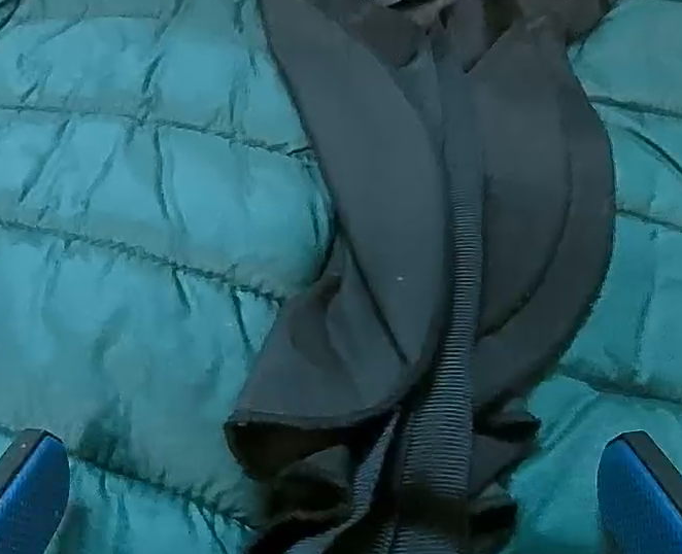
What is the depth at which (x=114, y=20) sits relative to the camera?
0.674ft

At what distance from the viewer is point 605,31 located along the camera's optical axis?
0.198 meters

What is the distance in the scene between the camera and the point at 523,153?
17.0 centimetres

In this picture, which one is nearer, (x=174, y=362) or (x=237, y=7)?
(x=174, y=362)

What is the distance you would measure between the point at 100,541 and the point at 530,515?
0.279 ft

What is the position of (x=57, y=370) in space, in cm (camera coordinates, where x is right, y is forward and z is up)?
(-6.3, 13.0, -2.1)

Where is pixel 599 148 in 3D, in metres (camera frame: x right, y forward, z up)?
(0.076, 0.174, 0.037)

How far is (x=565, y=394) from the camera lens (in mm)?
135

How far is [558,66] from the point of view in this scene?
192mm

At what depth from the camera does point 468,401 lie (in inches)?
4.92

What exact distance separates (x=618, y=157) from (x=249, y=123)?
0.362ft

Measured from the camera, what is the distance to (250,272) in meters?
0.149

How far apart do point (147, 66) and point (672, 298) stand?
6.77 inches

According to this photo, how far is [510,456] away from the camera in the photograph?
121 mm

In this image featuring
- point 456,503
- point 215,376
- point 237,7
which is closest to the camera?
point 456,503

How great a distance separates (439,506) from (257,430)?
3.7cm

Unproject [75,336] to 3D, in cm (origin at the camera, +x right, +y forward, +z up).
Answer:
(-6.0, 13.5, -1.4)

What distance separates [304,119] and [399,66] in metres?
0.036

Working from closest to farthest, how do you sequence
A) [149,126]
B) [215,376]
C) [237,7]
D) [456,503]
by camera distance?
[456,503] < [215,376] < [149,126] < [237,7]

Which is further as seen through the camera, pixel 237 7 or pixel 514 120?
pixel 237 7

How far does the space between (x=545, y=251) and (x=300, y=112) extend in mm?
79

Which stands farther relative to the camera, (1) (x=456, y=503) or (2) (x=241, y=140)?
(2) (x=241, y=140)

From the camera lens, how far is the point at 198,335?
138mm
